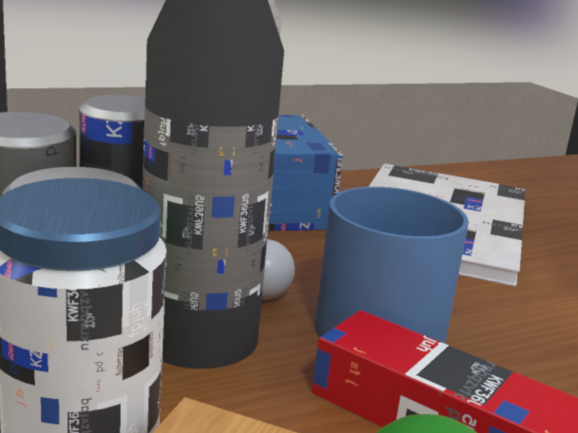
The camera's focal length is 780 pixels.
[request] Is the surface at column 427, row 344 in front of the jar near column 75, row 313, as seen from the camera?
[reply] no
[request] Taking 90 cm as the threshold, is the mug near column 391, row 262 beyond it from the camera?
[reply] no
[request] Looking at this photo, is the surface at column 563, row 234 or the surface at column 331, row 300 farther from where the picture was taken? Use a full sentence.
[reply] Comparing how far the surface at column 563, row 234 and the surface at column 331, row 300 are from the camera, the farther is the surface at column 563, row 234.
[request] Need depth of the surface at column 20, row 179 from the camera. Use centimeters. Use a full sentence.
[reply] In camera coordinates, the surface at column 20, row 179 has a depth of 42.5 cm.
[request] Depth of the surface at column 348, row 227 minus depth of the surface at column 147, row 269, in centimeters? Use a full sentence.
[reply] Along the viewing axis, the surface at column 348, row 227 lies beyond the surface at column 147, row 269 by 16.1 cm.
